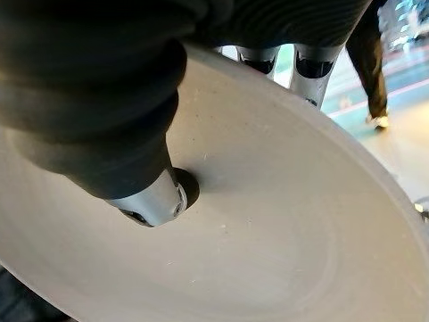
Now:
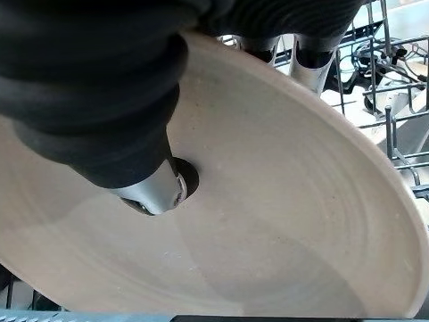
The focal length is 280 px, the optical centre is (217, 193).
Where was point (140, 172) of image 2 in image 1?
on the gripper
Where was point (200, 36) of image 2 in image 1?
on the gripper
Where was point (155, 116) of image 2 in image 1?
on the gripper
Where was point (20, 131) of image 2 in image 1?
on the gripper
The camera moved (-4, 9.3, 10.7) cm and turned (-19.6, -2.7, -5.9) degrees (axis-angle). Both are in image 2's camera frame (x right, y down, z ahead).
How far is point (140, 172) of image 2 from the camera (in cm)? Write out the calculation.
Match in image 1: it moves with the camera, so can't triangulate
Estimated depth ≈ 8.0 cm
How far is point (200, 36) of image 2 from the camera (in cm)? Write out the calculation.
Match in image 1: it moves with the camera, so can't triangulate
Estimated depth ≈ 7.2 cm
